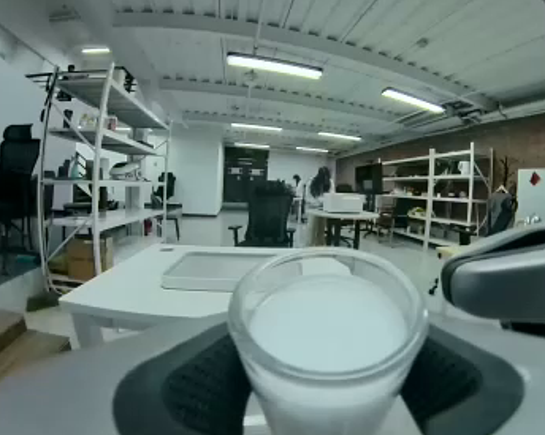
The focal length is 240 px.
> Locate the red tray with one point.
The camera can't see the red tray from here.
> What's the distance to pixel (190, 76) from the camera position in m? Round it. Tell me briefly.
The depth of pixel (190, 76) is 3.0 meters.
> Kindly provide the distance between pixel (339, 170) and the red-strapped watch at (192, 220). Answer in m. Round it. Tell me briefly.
I can't spot any red-strapped watch.
